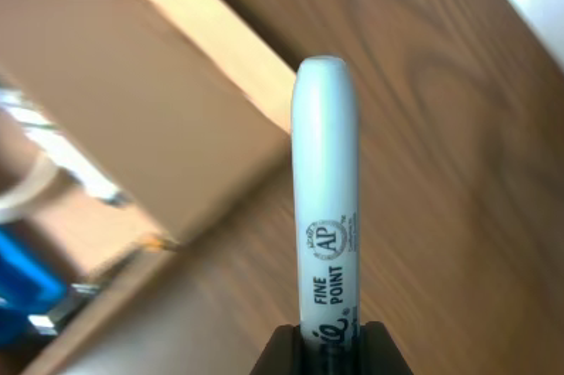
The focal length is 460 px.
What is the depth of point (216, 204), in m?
0.270
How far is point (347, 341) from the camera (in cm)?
8.6
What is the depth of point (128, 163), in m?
0.250
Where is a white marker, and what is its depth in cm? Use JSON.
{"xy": [325, 105], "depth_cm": 7.7}
